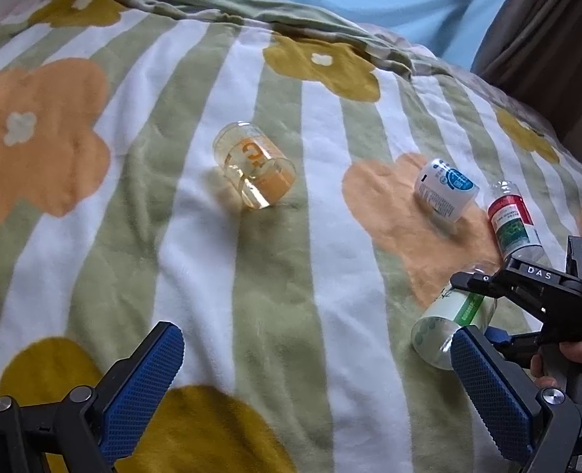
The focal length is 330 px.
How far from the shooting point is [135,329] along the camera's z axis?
21.7 cm

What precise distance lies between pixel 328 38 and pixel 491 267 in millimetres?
576

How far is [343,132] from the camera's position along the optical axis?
463 millimetres

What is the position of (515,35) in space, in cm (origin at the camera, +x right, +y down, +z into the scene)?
(82.1, -76.7, 83.7)

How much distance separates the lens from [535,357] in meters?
0.215

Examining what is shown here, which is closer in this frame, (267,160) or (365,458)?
(365,458)

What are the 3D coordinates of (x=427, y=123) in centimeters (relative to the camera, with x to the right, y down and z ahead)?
(26.0, -22.1, 56.9)

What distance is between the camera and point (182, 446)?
0.178 metres

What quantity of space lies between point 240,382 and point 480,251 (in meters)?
0.345

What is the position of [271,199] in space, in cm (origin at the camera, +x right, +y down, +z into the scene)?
(-1.9, -3.7, 33.0)

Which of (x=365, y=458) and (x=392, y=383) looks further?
(x=392, y=383)

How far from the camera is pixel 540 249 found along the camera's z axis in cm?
34.2

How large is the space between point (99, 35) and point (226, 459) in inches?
23.46

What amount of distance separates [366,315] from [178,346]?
20.1 centimetres

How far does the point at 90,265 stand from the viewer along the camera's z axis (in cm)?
23.5

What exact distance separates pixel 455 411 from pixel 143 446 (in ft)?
0.847

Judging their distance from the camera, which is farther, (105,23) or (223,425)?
(105,23)

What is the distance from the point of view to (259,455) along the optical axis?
0.183m

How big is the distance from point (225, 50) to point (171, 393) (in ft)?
1.746

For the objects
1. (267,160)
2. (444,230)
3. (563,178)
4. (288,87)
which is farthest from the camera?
(563,178)

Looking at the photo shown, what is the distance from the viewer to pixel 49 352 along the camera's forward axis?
0.180 m

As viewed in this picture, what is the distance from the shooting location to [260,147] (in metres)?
0.303

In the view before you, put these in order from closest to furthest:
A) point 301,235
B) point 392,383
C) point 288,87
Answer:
point 392,383 → point 301,235 → point 288,87
